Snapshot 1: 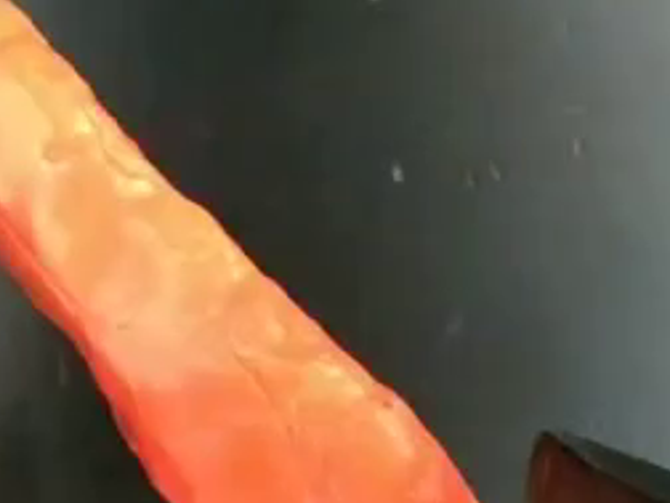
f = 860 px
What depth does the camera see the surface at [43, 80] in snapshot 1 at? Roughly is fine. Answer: 12 centimetres
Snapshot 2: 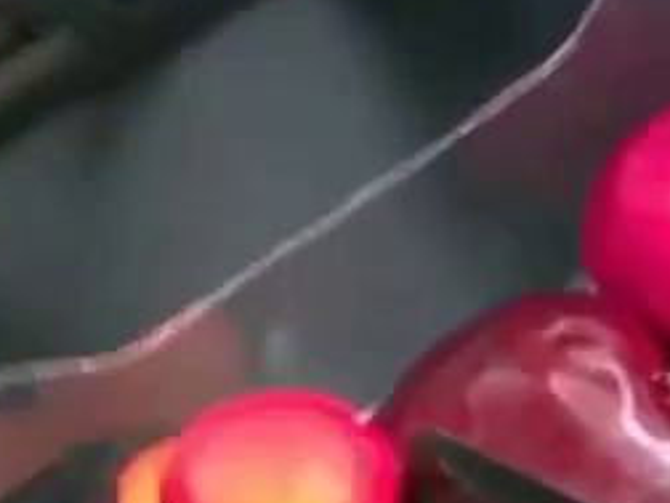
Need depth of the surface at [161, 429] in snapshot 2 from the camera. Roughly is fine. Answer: 24 centimetres
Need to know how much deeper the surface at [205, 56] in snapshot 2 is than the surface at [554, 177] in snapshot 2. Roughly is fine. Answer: 17 centimetres
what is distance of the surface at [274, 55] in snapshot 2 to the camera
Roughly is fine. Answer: 41 centimetres
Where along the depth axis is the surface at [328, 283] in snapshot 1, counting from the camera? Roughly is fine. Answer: 15 centimetres
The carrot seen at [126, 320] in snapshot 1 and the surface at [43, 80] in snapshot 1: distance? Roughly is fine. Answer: 3 centimetres
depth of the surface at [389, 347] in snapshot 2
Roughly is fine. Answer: 27 centimetres
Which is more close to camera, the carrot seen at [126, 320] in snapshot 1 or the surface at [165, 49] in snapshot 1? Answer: the carrot seen at [126, 320] in snapshot 1
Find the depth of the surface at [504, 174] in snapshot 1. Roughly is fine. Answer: 16 centimetres
